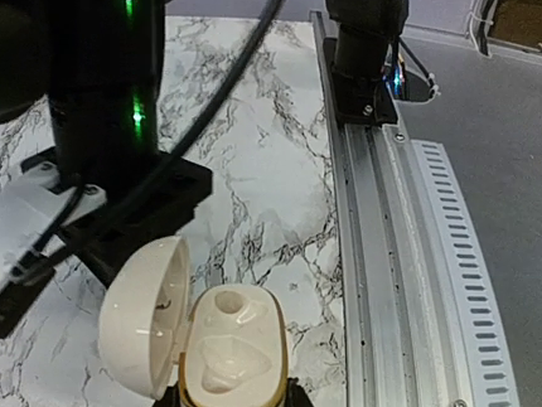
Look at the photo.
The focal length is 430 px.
Which is the more distant of the point at <285, 28> and the point at <201, 344>?
A) the point at <201, 344> B) the point at <285, 28>
B)

Distance of the point at <189, 377> from the lens?
A) 0.08m B) 0.14m
A)

In the actual world, the point at <201, 344> is how far from the point at <531, 400>?
A) 0.16m B) 0.28m C) 0.50m
B)

From this vantage point, how far off is the point at <291, 150>?
A) 1.34m B) 2.47m C) 0.73m D) 0.40m
D)

How long would a straight line from the point at <85, 98> to the point at <285, 28> be?
A) 0.48m B) 0.23m
A)

the camera and the point at <198, 332> less than 0.1m apart?
A) Yes B) No
A)

Which is closer: the point at <531, 400>, the point at <85, 98>?
A) the point at <85, 98> B) the point at <531, 400>
A)

Not the pixel distance, the real one: how far is the point at <198, 332> from the point at <189, 377>, in meters? No need to be exact.
0.01m.

